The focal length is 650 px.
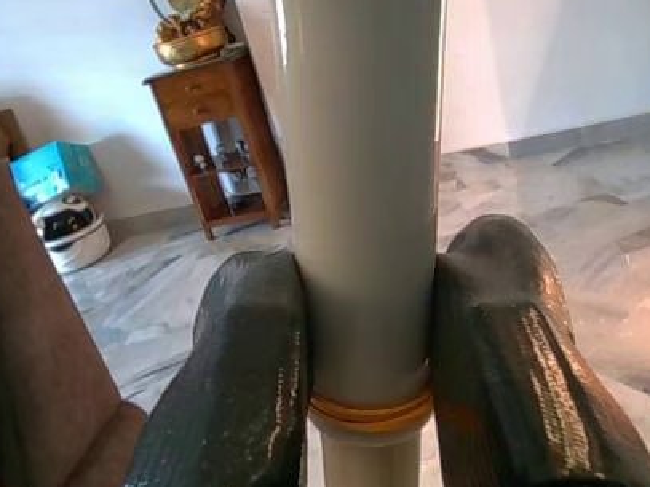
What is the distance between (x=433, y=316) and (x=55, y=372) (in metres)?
0.765

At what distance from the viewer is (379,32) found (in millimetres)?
72

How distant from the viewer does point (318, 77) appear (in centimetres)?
7.5

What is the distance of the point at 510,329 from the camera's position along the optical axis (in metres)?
0.075

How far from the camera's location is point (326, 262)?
8.5 cm

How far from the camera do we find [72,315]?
2.633 feet

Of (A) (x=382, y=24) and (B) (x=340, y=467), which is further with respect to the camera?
(B) (x=340, y=467)

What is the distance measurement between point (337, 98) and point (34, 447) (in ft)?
2.564

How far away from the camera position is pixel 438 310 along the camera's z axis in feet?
0.287

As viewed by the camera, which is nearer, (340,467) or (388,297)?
(388,297)

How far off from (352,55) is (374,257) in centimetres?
2.6

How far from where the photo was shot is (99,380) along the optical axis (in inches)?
32.70

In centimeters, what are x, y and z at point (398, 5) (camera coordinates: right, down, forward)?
(0.8, -2.6, 7.2)

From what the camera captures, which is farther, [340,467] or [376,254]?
[340,467]

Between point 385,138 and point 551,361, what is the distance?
0.032 metres

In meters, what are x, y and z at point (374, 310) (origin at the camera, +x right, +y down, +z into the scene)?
(0.007, 0.009, 0.086)

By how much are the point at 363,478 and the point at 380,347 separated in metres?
0.030

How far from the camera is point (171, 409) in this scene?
0.068 metres

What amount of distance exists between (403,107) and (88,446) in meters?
0.822

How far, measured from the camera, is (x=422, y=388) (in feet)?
0.315

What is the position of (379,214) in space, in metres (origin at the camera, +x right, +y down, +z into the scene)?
(0.007, -0.004, 0.082)
